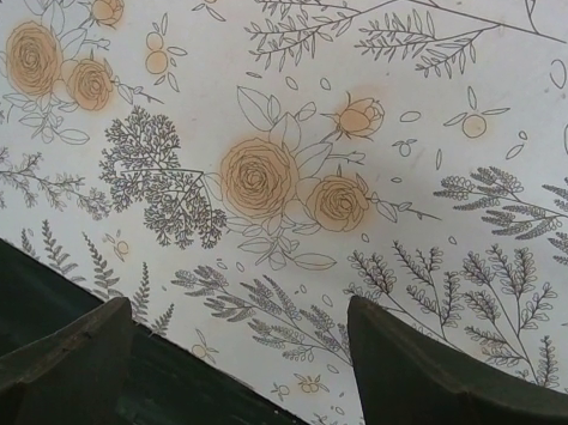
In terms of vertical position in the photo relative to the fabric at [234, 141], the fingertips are further down.
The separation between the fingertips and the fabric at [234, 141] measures 0.11 metres.
